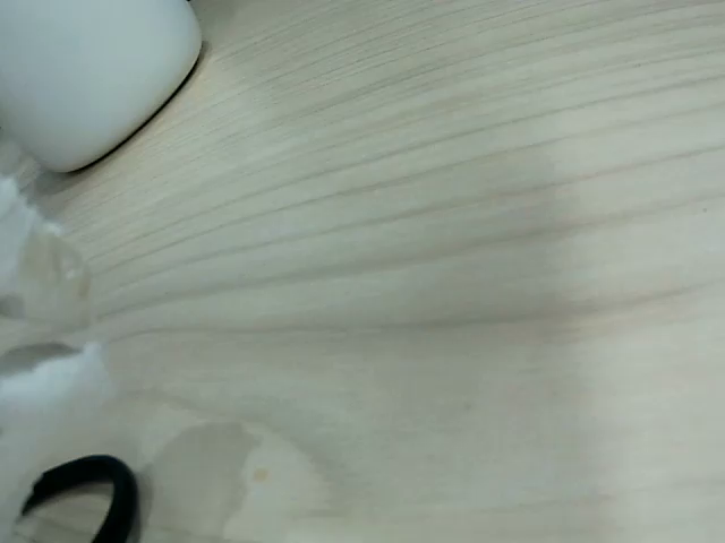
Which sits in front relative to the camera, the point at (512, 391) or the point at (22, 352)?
the point at (512, 391)

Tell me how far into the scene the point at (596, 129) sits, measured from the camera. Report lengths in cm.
around 9.4 cm

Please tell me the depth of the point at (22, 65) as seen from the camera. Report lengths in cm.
around 15.1 cm

